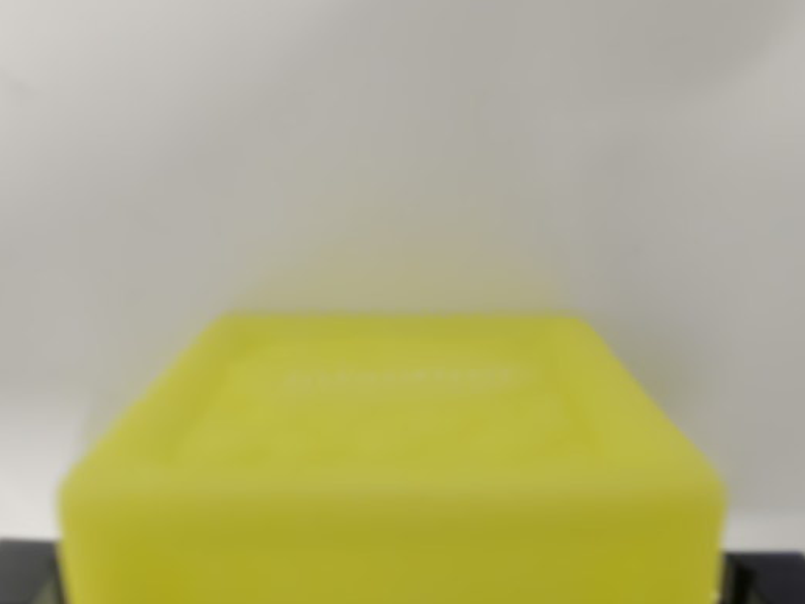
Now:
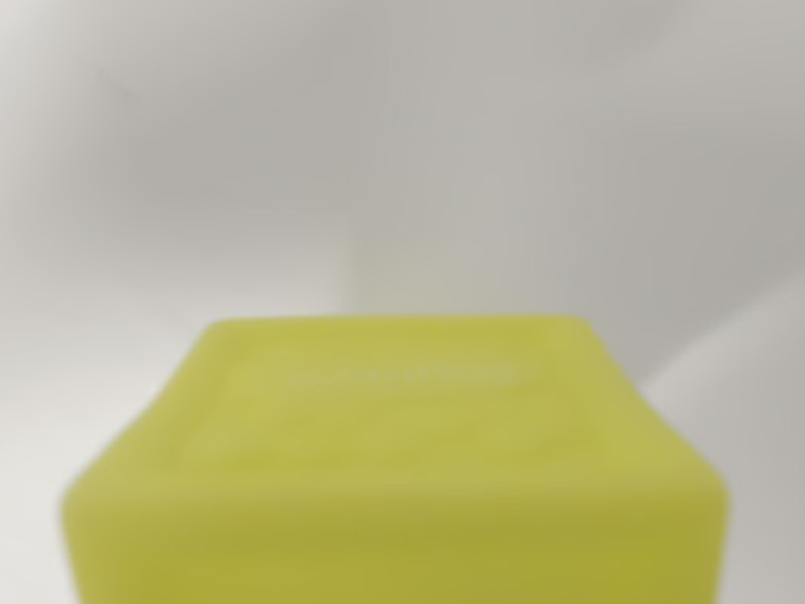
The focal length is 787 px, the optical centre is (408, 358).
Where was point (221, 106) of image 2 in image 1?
[150, 104]
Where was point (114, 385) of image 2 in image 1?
[19, 466]
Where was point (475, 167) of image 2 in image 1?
[491, 185]
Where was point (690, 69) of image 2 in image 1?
[782, 54]
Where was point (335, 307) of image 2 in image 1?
hidden
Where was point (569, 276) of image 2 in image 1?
[613, 328]
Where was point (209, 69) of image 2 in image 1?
[132, 53]
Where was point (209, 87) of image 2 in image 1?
[133, 79]
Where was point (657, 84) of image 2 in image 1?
[738, 75]
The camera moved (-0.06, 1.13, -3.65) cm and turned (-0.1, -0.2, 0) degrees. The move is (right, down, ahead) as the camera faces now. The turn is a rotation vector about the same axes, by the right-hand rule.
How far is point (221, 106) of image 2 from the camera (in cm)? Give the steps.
In image 1: (150, 104)
Lens distortion: small
Without the rotation = (150, 104) rotated by (0.1, 0.2, 0) degrees = (153, 103)
Disparity in x = 153 - 221 = -68 px
Pixels from centre = 153 - 408 = -255 px
Depth = (focal length × move right - pixels from centre × move ahead) / disparity = (787 × (-0.06) - (-255) × (-3.65)) / (-68) = (-47.22 - 930.75) / (-68) = -977.97 / (-68) = 14.4 cm
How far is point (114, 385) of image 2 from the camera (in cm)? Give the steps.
In image 1: (19, 466)
Lens distortion: small
Without the rotation = (19, 466) rotated by (0.1, 0.2, 0) degrees = (23, 464)
Disparity in x = 23 - 114 = -91 px
Pixels from centre = 23 - 408 = -385 px
Depth = (focal length × move right - pixels from centre × move ahead) / disparity = (787 × (-0.06) - (-385) × (-3.65)) / (-91) = (-47.22 - 1405.25) / (-91) = -1452.47 / (-91) = 16.0 cm
